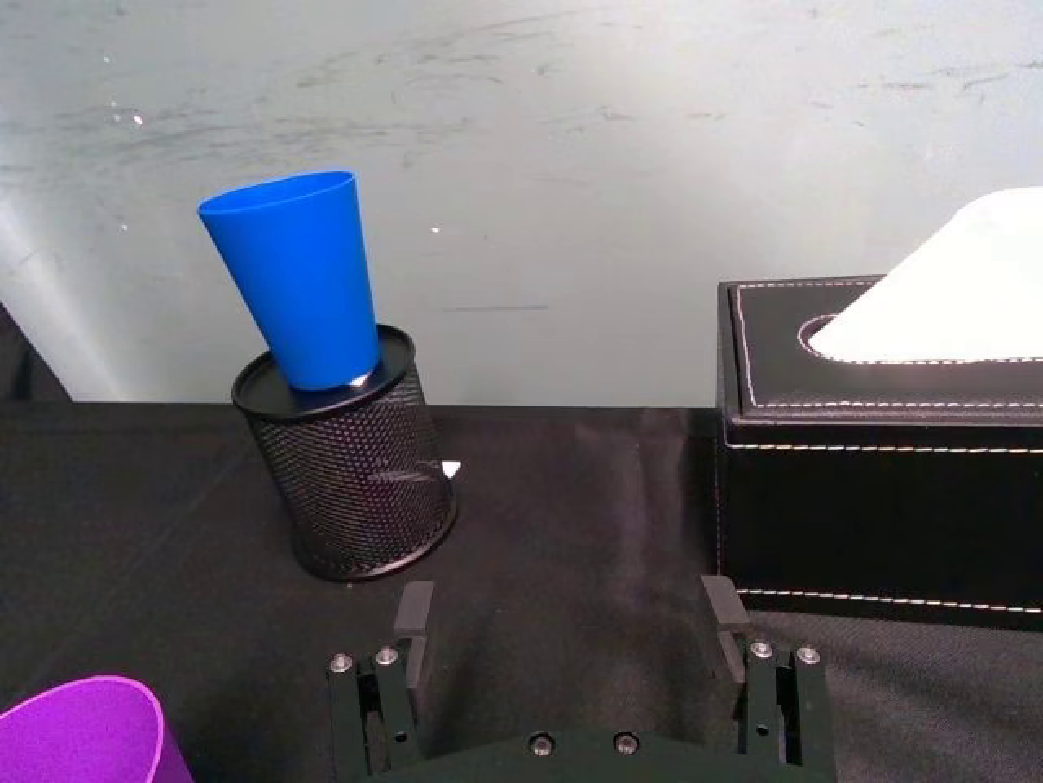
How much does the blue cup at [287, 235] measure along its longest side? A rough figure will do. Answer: 9 centimeters
